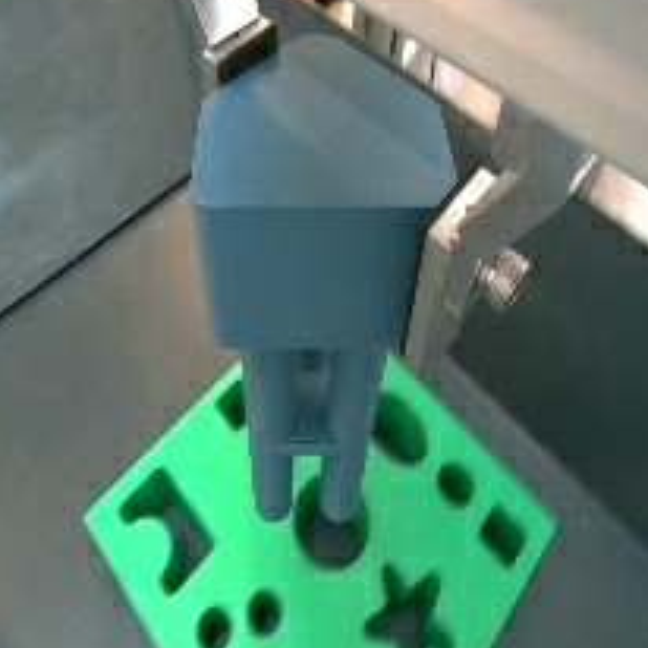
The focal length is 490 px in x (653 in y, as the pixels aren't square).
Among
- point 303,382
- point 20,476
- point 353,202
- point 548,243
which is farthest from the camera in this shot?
point 20,476

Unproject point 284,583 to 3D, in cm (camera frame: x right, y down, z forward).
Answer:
(-2.5, 12.5, 30.9)

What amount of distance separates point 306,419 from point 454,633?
7.11 inches

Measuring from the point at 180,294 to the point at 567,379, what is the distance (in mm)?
346

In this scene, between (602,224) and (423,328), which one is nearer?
(423,328)

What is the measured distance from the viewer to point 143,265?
0.492 meters

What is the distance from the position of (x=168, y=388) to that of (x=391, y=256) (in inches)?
13.46

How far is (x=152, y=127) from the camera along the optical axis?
1.744 feet

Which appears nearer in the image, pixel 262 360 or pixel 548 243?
pixel 262 360

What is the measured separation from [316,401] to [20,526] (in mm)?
298

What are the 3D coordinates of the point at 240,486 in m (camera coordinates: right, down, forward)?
(-0.058, 0.085, 0.338)

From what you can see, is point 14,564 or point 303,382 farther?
point 14,564

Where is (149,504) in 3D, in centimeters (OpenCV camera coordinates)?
(-12.9, 10.0, 35.3)

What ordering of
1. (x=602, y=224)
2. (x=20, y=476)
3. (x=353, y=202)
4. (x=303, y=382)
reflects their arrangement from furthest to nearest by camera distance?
(x=20, y=476)
(x=602, y=224)
(x=303, y=382)
(x=353, y=202)

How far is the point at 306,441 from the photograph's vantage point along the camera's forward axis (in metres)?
0.190

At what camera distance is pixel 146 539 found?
0.316 metres

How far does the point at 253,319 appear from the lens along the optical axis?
140 mm

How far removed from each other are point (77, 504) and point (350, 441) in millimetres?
286

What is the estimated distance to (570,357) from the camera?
37.0cm

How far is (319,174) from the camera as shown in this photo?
0.411ft

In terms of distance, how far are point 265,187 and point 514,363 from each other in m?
0.339

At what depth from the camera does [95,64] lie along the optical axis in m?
0.485

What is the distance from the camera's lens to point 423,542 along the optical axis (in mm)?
327
